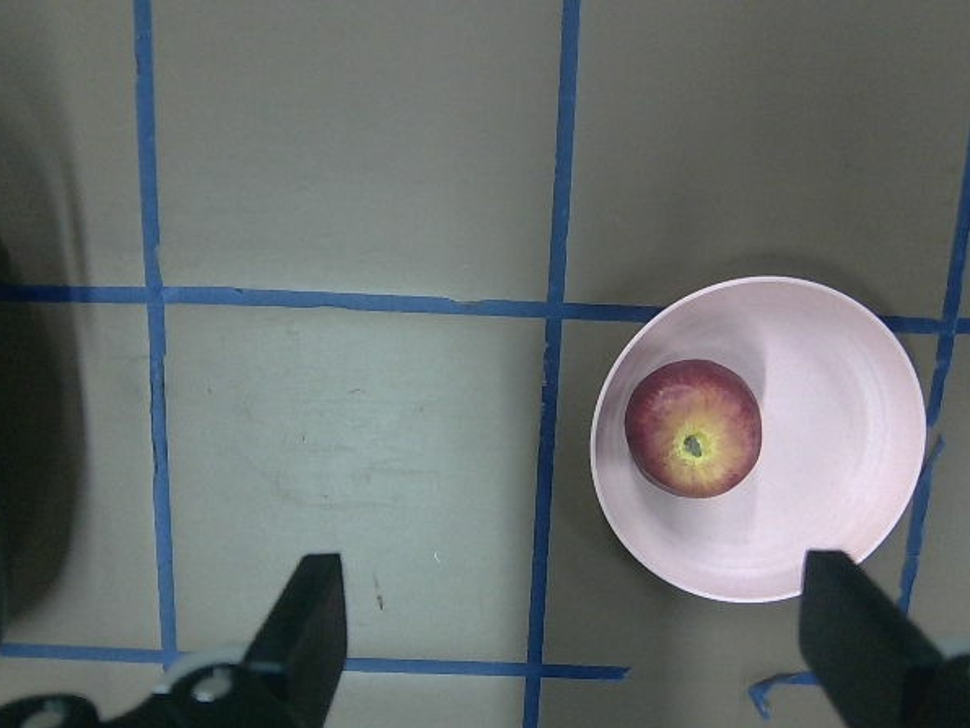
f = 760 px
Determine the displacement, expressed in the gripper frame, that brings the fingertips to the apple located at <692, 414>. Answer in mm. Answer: right 75 millimeters / down 24 millimeters / forward 238 millimeters
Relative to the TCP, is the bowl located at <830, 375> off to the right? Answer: yes
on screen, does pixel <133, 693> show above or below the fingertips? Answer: below
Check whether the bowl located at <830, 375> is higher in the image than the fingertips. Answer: yes
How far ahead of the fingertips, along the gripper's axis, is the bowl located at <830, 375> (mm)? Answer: 306 millimeters
